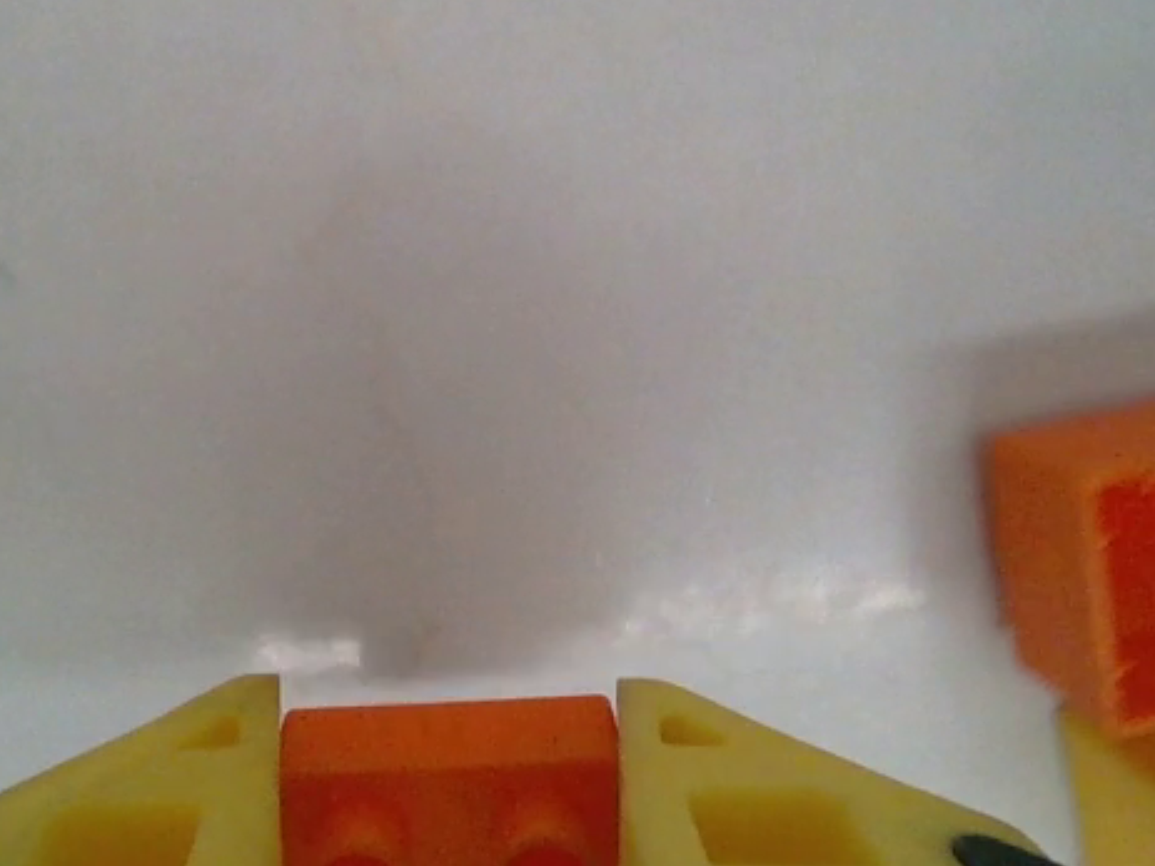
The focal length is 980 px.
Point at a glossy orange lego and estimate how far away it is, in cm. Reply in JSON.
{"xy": [450, 832], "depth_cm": 7.7}
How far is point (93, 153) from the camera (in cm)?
12.2
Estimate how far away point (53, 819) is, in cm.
6.7
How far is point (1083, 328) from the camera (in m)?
0.126
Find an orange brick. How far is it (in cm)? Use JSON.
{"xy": [1111, 502], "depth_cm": 10.9}
